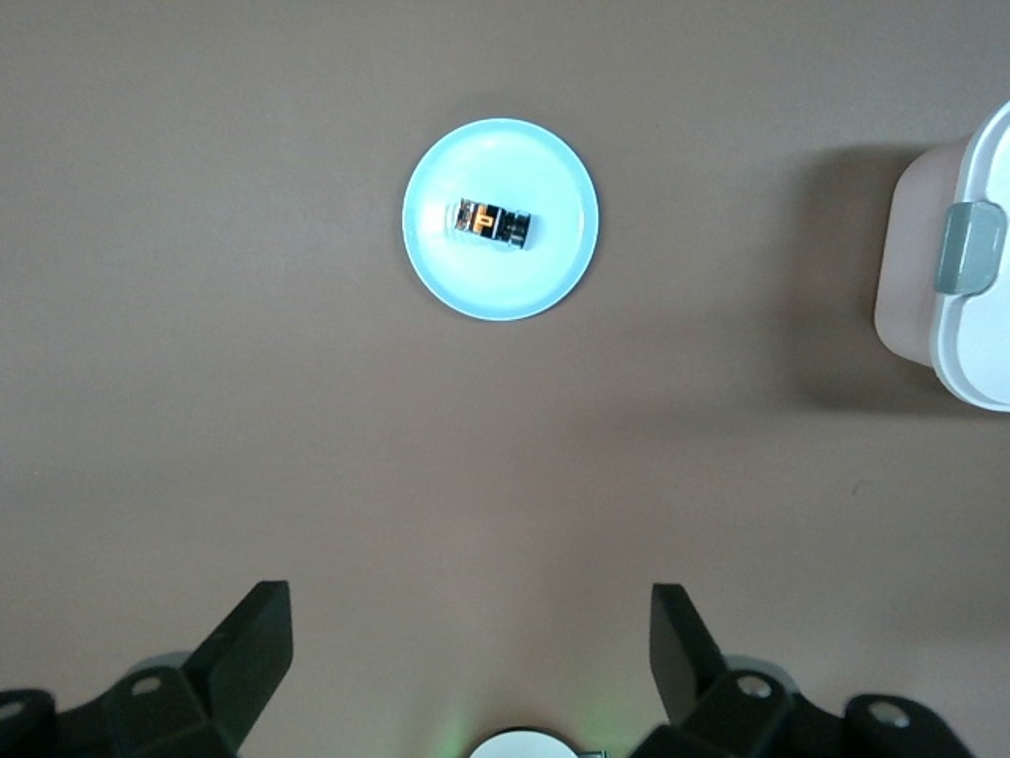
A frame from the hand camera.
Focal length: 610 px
the light-blue plate span across: 18.5 centimetres.
